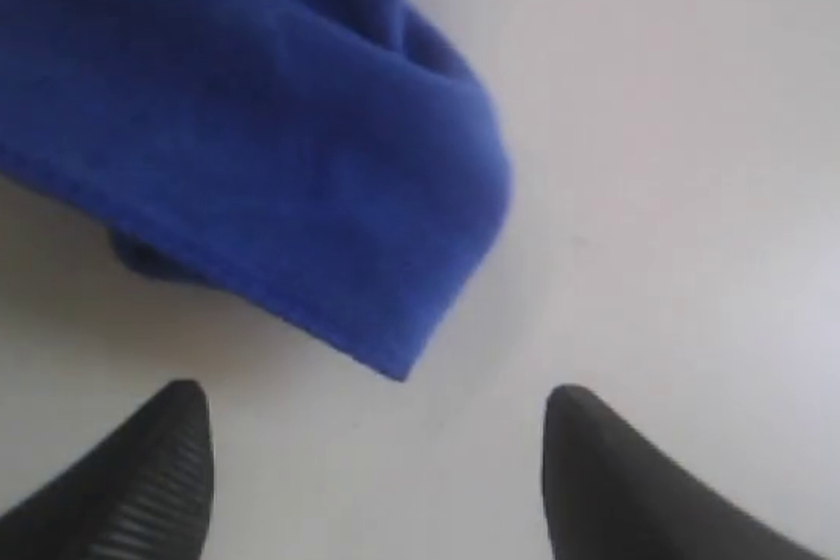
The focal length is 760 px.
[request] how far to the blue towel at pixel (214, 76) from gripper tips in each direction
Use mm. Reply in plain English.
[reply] That's 39mm to the left, 48mm up and 86mm forward.
